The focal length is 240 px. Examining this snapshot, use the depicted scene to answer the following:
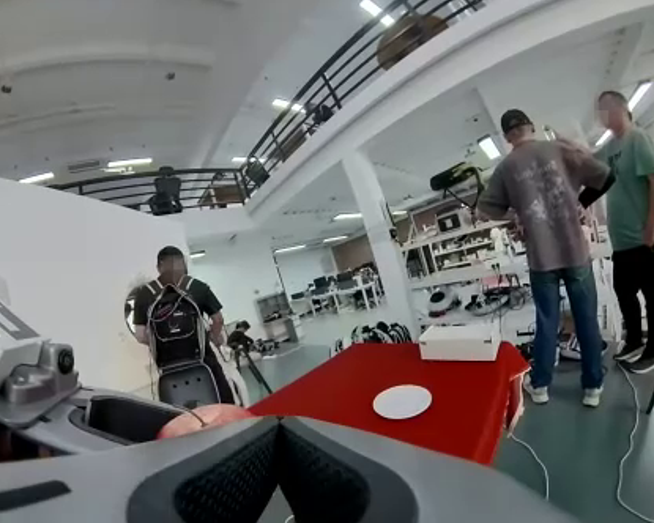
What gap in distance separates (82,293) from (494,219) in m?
2.911

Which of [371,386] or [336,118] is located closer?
[371,386]

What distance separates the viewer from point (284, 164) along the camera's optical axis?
336.8 centimetres

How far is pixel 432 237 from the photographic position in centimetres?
245.1

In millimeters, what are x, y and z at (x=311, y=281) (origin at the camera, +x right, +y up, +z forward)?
(-419, -525, 6457)

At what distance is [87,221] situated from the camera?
4.720ft

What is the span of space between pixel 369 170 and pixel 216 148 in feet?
16.635

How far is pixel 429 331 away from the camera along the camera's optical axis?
83.6cm

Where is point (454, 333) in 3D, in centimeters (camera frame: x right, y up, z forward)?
(43.9, -22.7, 75.4)

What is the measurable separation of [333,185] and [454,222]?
7.377ft

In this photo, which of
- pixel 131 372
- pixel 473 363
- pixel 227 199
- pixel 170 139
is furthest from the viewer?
pixel 170 139

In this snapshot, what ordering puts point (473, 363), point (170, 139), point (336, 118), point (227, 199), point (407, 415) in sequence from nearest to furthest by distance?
point (407, 415)
point (473, 363)
point (336, 118)
point (227, 199)
point (170, 139)

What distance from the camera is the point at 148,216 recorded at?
6.254 ft

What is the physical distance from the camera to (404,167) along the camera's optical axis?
4406 millimetres

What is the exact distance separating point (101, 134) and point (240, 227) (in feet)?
14.265

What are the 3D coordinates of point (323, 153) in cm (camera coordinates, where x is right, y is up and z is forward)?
(-1.4, 135.4, 296.0)

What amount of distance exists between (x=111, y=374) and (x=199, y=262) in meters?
3.717

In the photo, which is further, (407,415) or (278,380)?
(278,380)

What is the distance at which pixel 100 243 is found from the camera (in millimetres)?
1479

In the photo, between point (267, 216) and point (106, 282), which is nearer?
point (106, 282)

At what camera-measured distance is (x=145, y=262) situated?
68.65 inches

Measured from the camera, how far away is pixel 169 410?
0.134 meters

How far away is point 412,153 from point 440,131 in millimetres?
652
